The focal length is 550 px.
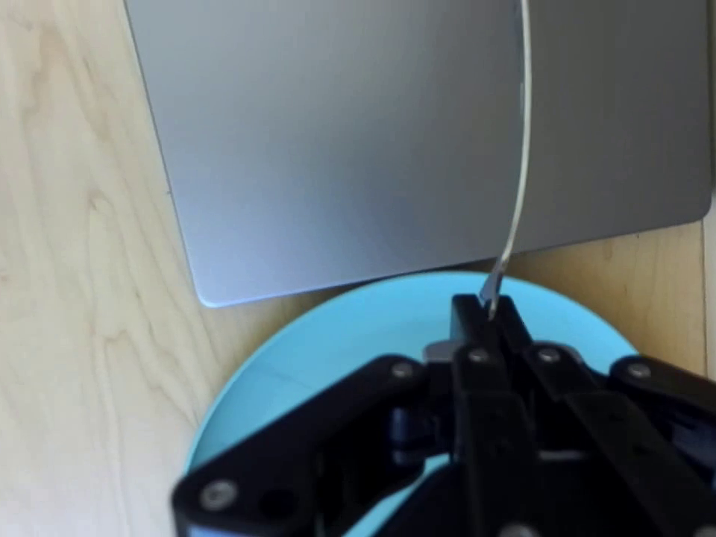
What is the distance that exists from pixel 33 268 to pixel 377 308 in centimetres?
16.1

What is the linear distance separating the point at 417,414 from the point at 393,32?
17.5cm

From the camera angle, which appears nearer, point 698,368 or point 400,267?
point 400,267

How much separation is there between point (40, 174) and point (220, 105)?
0.296 ft

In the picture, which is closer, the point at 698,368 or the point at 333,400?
the point at 333,400

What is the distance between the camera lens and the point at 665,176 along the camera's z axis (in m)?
0.254

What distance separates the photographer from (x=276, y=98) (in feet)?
0.774

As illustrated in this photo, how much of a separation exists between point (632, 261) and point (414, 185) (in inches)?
5.00

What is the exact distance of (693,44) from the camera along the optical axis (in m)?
0.243

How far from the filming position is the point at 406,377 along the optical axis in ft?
0.384

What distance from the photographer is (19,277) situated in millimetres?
262

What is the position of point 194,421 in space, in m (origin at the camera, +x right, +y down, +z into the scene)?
(-0.083, 0.078, 0.282)

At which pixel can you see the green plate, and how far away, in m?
(353,329), 0.262 m

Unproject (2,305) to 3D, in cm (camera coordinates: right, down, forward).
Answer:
(-16.6, 1.7, 26.4)

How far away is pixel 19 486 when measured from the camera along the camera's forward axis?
283mm

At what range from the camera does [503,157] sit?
248mm

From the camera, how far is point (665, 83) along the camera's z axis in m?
0.246

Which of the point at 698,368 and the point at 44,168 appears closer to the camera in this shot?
the point at 44,168

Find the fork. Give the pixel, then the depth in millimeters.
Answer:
(524, 134), 245 millimeters
